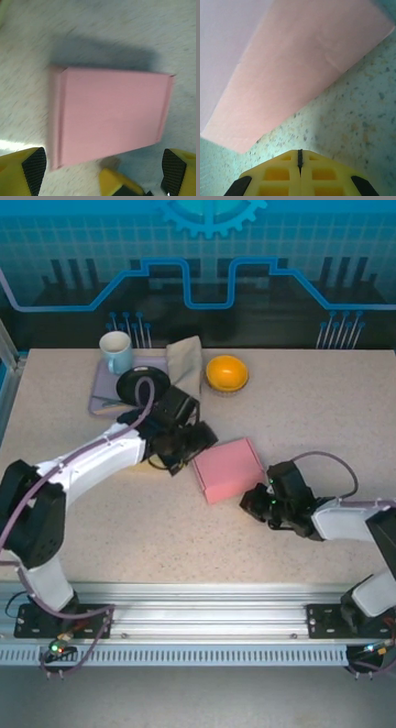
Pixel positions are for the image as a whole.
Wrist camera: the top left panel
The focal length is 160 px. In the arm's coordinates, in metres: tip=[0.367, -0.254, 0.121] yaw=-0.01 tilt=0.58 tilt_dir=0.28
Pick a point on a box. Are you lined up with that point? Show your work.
Box: at (110, 118)
Where the gripper would land: (65, 115)
Offset right in the image ≈ 0.049 m
Offset up in the image ≈ -0.016 m
Image right, in the arm's axes = (cos(yaw), sin(yaw)) = (cos(-0.01), sin(-0.01)) = (1.000, -0.010)
Image up, in the arm's axes = (-sin(yaw), cos(yaw)) = (0.010, 1.000)
Move = offset right · image right + offset up · image up = 0.049 · (1.000, -0.010) + (-0.016) · (0.010, 1.000) = (0.049, -0.016) m
New position = tip + move = (0.367, -0.254) + (0.049, -0.016) = (0.416, -0.270) m
Length of the move = √(0.049² + (-0.016)²) = 0.052 m
Lined up (within 0.02 m)? 0.052 ≥ 0.02, so no
